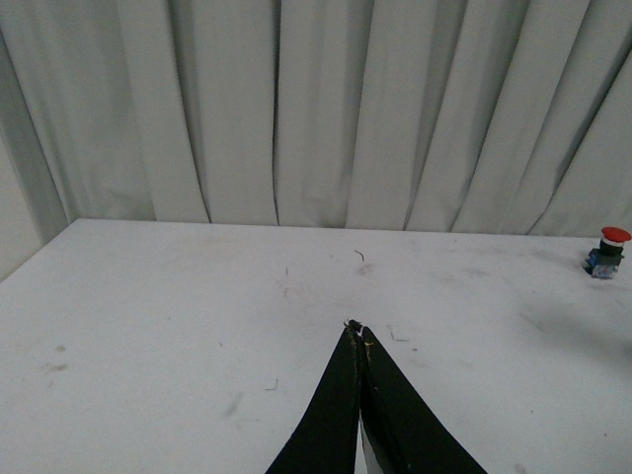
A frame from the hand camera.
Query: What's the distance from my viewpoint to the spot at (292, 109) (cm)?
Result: Close to 56.3 centimetres.
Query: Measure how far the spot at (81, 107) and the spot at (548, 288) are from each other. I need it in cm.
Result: It's about 74.1 centimetres.
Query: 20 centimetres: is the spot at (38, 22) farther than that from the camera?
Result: yes
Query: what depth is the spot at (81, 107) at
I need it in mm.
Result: Its depth is about 572 millimetres.
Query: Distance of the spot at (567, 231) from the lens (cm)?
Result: Close to 70.8 centimetres.
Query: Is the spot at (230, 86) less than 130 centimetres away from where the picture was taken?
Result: yes
